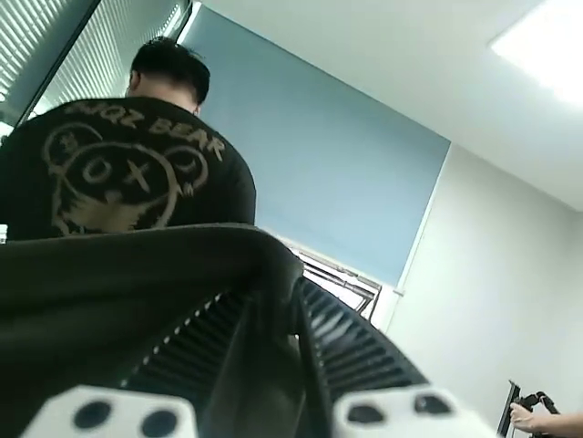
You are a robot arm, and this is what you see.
Find the distance between the spot at pixel 473,379 and the camera. [feet]
=> About 8.2 feet.
The spot at pixel 455,326 is less than 4.9 feet from camera, true? Reply YES or NO.
=> NO
What depth would a depth sensor at the camera report for the spot at pixel 424,174, in feet?
=> It's 8.1 feet away.
If I'm looking through this camera, how far away is the spot at pixel 489,225, in feet?
=> Approximately 8.4 feet.
What is the direct line distance between the spot at pixel 455,326 and the spot at pixel 288,205, in feet?
=> About 4.1 feet, straight-line.
